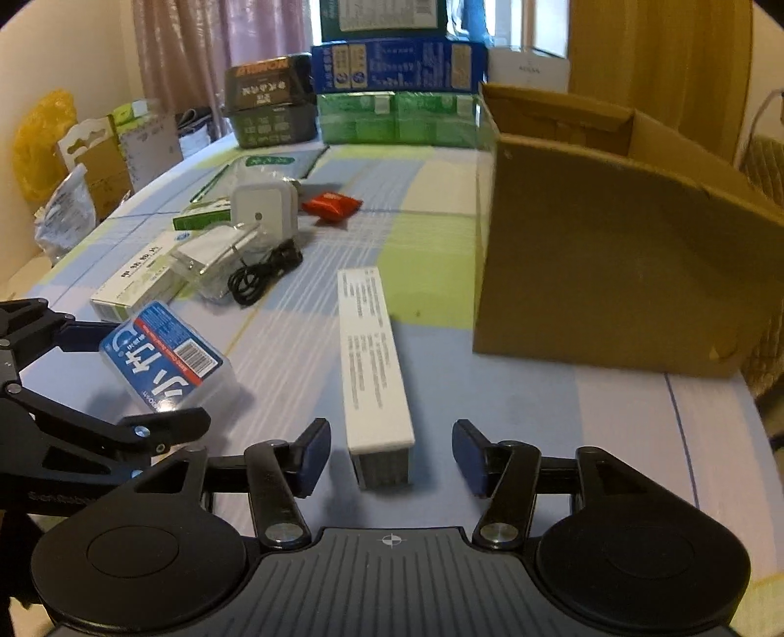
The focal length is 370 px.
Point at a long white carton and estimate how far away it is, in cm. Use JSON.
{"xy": [373, 353], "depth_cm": 17.2}
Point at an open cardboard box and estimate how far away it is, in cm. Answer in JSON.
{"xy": [613, 255], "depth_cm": 15.5}
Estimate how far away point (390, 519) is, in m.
0.15
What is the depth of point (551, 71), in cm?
41.9
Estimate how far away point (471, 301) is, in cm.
26.3
